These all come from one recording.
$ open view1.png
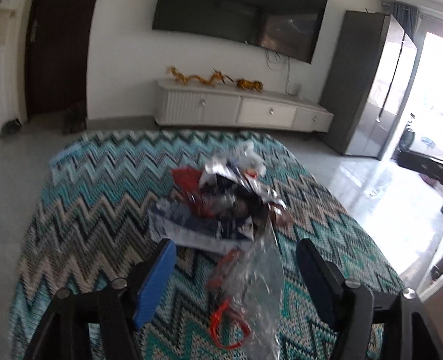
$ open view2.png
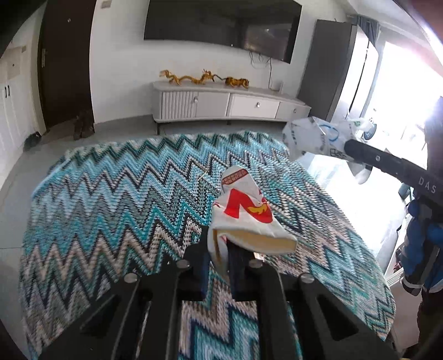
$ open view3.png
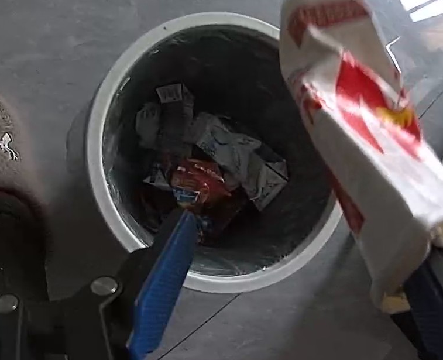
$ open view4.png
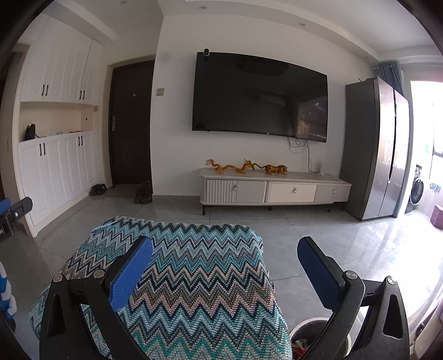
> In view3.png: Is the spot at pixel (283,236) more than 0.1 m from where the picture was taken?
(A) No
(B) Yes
(B) Yes
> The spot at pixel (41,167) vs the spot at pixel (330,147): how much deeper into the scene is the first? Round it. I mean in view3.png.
0.4 m.
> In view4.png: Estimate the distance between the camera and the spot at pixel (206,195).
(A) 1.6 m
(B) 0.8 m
(A) 1.6 m
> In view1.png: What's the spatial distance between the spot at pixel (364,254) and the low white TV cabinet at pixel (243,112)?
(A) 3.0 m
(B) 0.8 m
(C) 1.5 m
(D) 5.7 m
(C) 1.5 m
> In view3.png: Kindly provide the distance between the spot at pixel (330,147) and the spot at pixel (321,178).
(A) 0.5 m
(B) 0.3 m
(B) 0.3 m
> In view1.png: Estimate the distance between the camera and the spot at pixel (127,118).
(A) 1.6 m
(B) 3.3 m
(A) 1.6 m
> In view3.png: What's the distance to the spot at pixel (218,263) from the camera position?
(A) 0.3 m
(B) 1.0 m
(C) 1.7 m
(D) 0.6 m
(A) 0.3 m
